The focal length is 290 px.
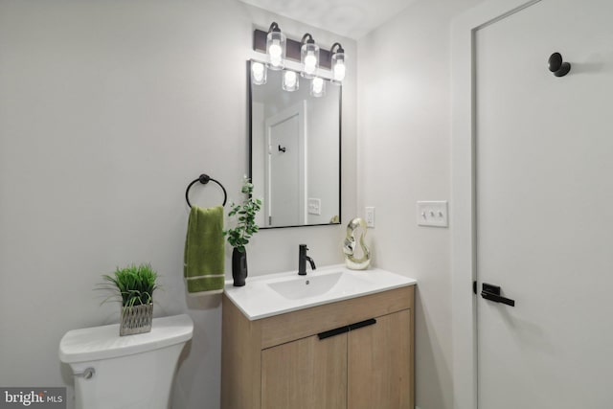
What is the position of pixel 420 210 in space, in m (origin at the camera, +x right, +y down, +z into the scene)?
(0.60, 0.03, 1.53)

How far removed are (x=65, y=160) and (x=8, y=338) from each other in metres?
0.72

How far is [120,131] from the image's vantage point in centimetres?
129

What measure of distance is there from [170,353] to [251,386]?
350 millimetres

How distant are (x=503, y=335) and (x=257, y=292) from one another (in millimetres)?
1056

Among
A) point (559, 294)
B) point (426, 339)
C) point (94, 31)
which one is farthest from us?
point (426, 339)

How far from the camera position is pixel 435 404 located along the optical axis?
144 centimetres

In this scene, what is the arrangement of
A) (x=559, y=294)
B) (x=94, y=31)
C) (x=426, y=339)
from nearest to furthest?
(x=559, y=294), (x=94, y=31), (x=426, y=339)

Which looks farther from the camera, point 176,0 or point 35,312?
point 176,0

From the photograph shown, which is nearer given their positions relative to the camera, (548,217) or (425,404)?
(548,217)

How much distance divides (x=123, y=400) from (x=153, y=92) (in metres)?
1.28

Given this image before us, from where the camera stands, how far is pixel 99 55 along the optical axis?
4.13ft

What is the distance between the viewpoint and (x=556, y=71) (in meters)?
1.01

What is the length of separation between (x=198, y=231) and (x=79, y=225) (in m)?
0.48

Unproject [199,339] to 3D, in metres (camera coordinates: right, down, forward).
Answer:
(-0.53, 0.67, 1.45)

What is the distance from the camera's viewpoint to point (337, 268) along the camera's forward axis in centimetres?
181

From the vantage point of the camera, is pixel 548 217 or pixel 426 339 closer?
pixel 548 217

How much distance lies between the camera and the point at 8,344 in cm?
112

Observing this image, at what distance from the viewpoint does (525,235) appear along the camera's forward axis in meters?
1.12

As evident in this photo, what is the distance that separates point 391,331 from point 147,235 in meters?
1.26

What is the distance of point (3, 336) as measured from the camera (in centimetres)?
112

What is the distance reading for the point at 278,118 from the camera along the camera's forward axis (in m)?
1.66

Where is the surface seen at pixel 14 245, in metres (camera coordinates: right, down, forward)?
(-1.13, 0.16, 1.13)
